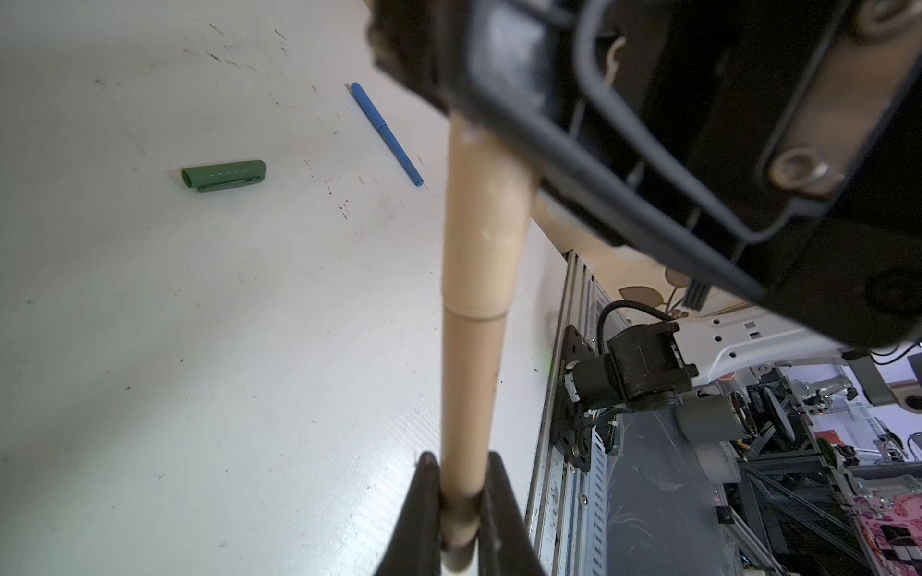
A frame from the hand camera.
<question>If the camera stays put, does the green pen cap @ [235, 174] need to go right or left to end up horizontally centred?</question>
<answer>Right</answer>
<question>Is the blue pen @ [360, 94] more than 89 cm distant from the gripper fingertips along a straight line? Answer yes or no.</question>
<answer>No</answer>
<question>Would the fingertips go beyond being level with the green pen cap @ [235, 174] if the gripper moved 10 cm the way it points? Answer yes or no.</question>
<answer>No</answer>
